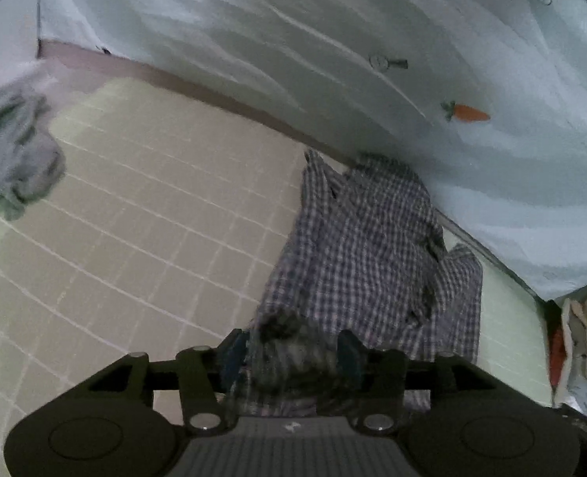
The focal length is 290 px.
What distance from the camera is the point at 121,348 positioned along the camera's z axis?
0.200 m

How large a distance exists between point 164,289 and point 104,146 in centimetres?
22.9

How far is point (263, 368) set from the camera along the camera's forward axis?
0.719 feet

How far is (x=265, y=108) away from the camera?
445mm

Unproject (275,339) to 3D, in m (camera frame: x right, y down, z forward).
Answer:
(-0.015, 0.084, 0.234)

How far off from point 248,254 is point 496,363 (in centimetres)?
44.5

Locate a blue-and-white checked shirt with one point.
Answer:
(370, 248)

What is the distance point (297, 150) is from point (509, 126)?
0.351m

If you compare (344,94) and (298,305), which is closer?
(298,305)

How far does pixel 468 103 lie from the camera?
1.084 feet

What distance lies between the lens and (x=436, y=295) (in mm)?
329

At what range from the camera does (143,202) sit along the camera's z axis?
0.968 ft

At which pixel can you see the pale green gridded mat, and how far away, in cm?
[143, 224], 28.0 cm

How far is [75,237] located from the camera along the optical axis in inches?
9.28

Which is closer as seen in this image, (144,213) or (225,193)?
(144,213)

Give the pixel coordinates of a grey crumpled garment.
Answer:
(14, 165)

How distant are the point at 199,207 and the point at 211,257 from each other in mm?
68

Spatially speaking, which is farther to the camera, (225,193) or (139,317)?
(225,193)

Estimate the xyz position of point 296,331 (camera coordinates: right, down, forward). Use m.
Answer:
(0.002, 0.079, 0.240)

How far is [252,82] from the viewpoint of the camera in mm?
410
